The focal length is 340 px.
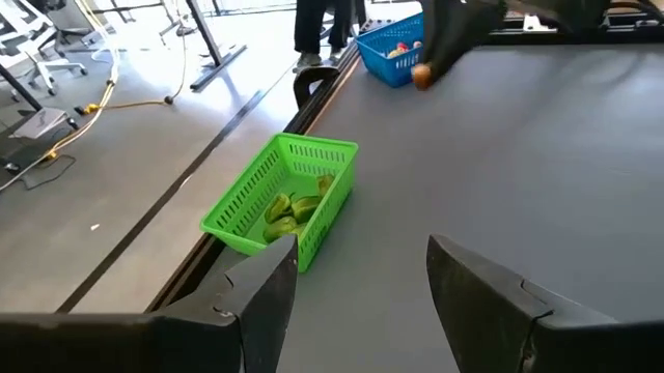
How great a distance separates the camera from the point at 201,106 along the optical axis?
255.9 cm

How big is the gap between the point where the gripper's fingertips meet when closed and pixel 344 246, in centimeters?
24.4

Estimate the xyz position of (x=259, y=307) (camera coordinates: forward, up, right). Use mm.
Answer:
(67, -23, -15)

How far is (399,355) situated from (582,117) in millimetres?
369

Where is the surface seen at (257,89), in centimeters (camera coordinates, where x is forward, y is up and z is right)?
(257.3, 77.1, -59.2)

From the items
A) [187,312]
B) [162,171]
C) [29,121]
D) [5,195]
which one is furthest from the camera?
[29,121]

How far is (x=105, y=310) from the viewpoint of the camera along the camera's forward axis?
1.43 meters

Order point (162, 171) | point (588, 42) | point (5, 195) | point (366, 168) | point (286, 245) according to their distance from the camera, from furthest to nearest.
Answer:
point (5, 195), point (162, 171), point (588, 42), point (366, 168), point (286, 245)

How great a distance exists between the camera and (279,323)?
0.08 m

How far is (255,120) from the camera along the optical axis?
2.26m

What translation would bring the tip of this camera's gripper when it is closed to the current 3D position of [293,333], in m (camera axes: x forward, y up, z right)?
(0.187, -0.108, -0.047)

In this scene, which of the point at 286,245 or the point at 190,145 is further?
the point at 190,145

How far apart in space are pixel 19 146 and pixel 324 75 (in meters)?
3.12

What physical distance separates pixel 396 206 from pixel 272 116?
2007mm

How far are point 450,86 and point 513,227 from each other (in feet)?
0.90

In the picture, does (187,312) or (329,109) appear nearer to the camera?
(187,312)

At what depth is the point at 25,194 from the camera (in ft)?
7.27

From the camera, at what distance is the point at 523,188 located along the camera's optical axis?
14.03 inches

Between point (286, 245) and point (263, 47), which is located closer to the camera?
point (286, 245)

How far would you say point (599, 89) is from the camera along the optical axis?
44.3 cm

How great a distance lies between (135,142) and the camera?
2388 mm

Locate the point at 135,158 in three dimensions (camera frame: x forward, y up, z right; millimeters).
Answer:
(2243, 215, -1342)

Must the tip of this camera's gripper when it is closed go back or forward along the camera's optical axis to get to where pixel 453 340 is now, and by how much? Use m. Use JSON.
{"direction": "back", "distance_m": 0.023}

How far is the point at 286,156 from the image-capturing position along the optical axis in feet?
1.40

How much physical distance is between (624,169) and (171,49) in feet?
13.49

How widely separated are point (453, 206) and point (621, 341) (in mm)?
328

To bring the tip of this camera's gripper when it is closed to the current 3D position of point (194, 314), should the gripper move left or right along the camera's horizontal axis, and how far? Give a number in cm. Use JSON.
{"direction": "left", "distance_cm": 3.4}
